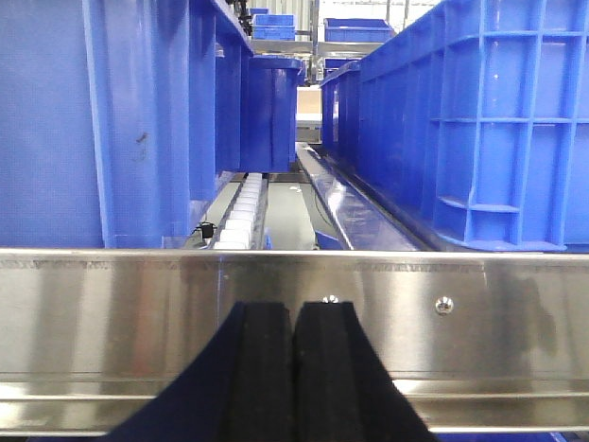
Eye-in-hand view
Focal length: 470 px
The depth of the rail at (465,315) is 24 centimeters.
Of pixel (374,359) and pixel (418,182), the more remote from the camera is pixel (418,182).
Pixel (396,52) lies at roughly 42 centimeters from the camera.
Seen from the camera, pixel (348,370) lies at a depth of 9 centimeters.
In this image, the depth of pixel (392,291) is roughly 24 centimeters.
